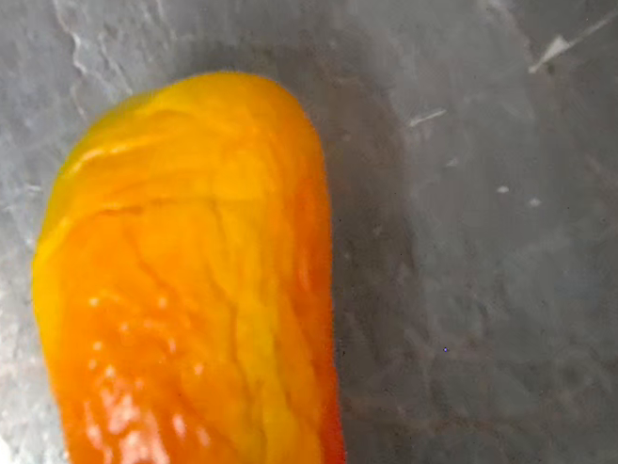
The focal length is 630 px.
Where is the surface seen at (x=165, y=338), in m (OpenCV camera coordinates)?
(-0.015, 0.010, 0.065)

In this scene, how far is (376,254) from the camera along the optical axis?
9.9 cm

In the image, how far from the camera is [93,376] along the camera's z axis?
2.58 inches

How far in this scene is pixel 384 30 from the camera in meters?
0.095

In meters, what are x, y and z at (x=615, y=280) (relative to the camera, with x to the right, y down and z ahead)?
(0.044, 0.006, 0.100)

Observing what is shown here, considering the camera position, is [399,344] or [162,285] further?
[399,344]

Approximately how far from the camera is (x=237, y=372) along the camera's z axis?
66 mm

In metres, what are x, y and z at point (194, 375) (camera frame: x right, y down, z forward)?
(-0.012, 0.013, 0.065)

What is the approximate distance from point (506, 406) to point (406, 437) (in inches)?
0.61

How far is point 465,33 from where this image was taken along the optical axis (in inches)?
3.77

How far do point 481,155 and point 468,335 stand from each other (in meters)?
0.025

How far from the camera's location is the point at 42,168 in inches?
3.80

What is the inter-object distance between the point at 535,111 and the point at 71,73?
0.071 meters

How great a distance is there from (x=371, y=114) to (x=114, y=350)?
0.169 ft

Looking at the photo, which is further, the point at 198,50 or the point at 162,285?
the point at 198,50

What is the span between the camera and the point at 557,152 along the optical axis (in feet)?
0.321

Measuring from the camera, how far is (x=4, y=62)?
0.311 feet

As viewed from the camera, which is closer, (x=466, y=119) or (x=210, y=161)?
(x=210, y=161)

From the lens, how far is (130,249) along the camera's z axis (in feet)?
0.214

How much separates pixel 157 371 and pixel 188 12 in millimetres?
54
